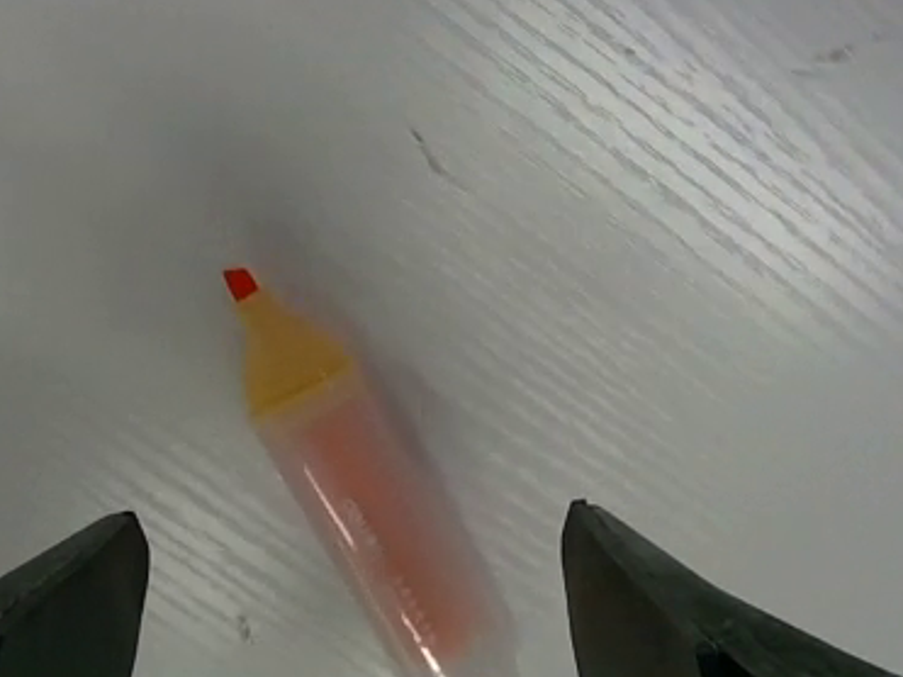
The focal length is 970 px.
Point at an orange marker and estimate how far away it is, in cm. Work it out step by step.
Position in the image: (373, 505)
Edge pixels: (308, 518), (412, 456)
Span in pixels = sqrt((412 - 308)^2 + (518 - 456)^2) = 121 px
Real span: about 2.5 cm
Distance = focal length * real span / span in pixels = 970 * 2.5 / 121 = 20.0 cm
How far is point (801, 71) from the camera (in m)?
0.176
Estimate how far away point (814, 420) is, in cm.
19.4
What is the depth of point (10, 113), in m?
0.181
